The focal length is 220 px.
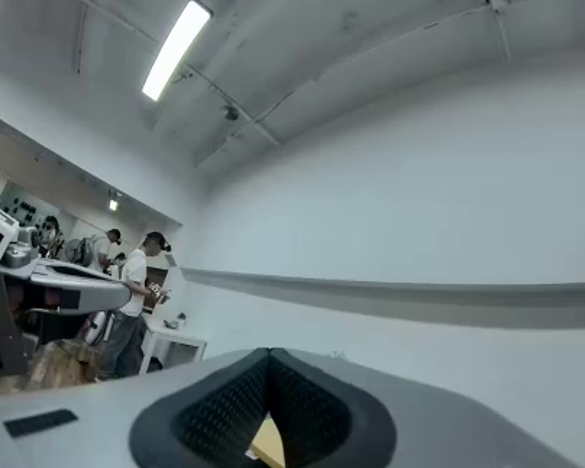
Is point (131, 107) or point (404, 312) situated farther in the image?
point (131, 107)

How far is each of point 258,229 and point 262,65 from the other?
1.625 meters

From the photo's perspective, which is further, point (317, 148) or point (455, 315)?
point (317, 148)

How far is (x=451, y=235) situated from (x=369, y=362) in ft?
2.464

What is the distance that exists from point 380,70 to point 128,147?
127.52 inches

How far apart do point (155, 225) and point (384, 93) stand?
4614 millimetres

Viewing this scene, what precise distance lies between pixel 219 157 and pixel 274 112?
1.308m

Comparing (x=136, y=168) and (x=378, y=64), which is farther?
(x=136, y=168)

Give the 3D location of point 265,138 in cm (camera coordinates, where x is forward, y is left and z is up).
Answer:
(255.0, 31.5, 117.4)

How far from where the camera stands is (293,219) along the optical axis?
1.734 m

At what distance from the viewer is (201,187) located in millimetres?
3491

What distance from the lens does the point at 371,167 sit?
4.735 feet

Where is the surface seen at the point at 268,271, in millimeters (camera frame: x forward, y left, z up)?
(1628, 180, -286)

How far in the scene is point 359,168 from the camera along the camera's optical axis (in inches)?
59.48

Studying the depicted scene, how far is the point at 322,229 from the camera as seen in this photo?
147.6 centimetres

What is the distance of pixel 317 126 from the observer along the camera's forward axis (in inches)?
86.44

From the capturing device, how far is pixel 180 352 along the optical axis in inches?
80.37

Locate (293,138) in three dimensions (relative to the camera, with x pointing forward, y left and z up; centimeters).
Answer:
(243.8, -1.9, 111.1)

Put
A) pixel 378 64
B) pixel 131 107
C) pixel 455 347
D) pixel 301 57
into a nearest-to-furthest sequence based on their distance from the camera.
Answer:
pixel 455 347
pixel 378 64
pixel 301 57
pixel 131 107

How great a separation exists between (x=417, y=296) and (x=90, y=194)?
240.11 inches

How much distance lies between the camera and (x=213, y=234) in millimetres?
2657

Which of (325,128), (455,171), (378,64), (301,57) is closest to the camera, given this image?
(455,171)

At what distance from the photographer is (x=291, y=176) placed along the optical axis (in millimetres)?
2053
